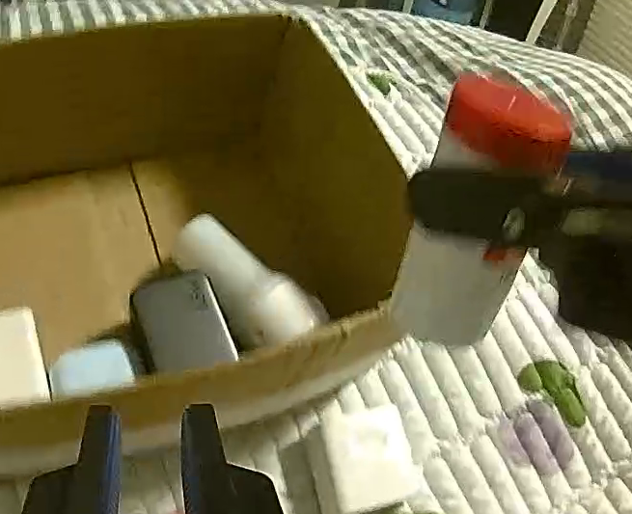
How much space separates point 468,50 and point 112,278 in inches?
16.52

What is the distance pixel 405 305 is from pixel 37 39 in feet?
0.714

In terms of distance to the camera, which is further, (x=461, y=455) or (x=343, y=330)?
(x=461, y=455)

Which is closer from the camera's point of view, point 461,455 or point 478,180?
point 478,180

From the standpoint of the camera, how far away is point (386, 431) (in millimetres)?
303

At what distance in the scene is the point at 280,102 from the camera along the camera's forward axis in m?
0.365

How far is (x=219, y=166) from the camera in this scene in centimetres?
38.8

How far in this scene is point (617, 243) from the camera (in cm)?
8.6

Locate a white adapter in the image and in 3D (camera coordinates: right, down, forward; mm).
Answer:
(365, 461), at (29, 102, 289)

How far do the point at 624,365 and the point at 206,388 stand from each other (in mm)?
269

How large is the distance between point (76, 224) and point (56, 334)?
74 mm

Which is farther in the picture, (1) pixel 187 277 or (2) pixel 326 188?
(2) pixel 326 188

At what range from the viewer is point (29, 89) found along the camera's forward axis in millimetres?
279

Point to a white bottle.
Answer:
(254, 283)

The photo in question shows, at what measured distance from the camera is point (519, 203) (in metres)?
0.130

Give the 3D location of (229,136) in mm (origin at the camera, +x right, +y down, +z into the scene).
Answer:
(-57, -81, 392)

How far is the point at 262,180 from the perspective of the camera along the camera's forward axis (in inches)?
15.51

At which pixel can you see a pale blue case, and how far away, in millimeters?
(96, 366), 262 millimeters

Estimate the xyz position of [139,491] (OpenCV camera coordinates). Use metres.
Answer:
(-0.081, 0.115, 0.263)

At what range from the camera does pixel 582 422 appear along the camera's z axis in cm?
32.3
